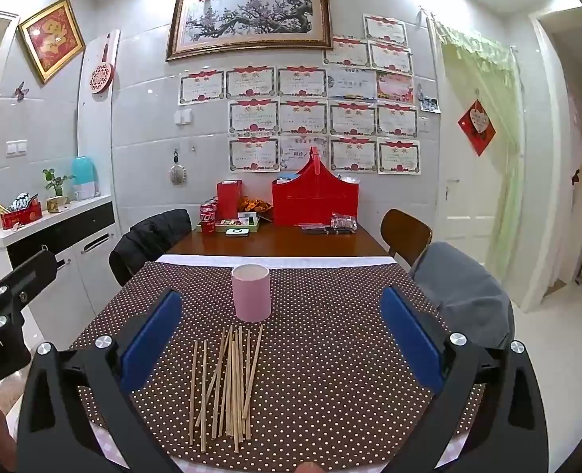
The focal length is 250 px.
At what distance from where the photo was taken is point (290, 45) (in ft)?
3.40

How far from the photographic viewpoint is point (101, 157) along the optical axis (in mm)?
1193

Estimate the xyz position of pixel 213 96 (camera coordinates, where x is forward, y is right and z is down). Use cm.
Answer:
(114.2, -42.1, -75.7)

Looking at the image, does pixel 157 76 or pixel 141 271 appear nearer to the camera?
pixel 141 271

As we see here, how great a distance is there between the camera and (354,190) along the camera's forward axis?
1.13m

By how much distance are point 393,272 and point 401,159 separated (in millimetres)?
853

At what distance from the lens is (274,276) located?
2.313ft

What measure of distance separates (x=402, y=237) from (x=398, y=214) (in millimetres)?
133

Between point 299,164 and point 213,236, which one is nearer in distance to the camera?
point 213,236

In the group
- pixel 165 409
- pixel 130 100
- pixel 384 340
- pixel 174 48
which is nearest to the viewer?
pixel 165 409

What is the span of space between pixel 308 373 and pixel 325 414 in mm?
90

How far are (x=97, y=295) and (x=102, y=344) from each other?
155.5 cm

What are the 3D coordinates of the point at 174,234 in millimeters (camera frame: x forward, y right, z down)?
(1004, -514, -2)

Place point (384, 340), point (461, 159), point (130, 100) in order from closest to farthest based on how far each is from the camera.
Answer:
1. point (384, 340)
2. point (130, 100)
3. point (461, 159)

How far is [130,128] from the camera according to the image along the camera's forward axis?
1.17 m

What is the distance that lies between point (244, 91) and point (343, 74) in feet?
1.80

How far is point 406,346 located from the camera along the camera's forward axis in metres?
0.09

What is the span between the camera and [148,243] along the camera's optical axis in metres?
0.86

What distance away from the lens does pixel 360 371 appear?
0.37 m

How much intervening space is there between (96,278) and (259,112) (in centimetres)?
136.2

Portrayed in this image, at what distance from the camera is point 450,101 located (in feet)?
4.03

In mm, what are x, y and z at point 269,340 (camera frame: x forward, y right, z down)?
(460, -42, 207)

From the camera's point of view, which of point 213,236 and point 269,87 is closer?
point 213,236
